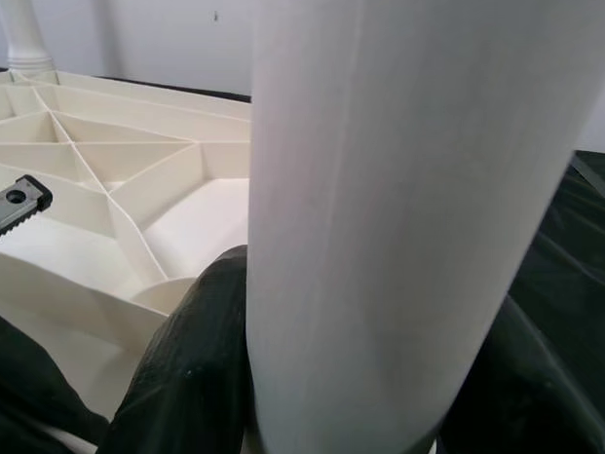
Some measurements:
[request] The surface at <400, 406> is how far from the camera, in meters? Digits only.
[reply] 0.054
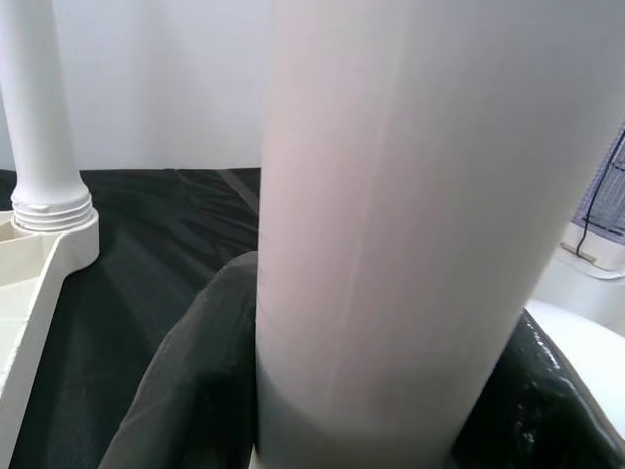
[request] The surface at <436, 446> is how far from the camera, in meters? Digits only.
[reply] 0.061
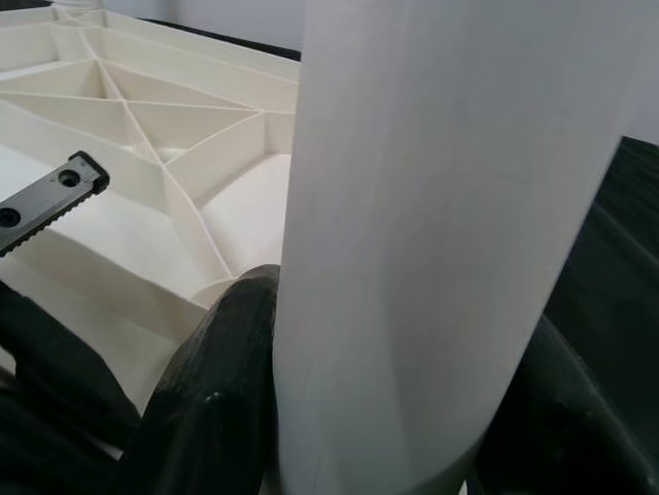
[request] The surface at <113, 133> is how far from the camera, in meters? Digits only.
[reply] 0.302
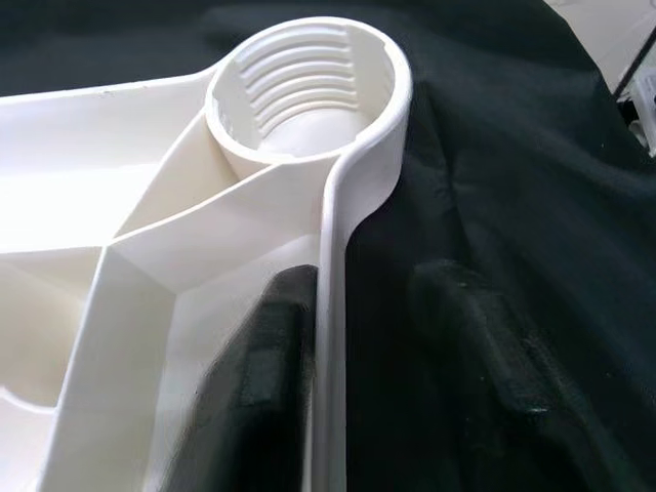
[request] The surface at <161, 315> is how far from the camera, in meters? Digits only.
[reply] 0.127
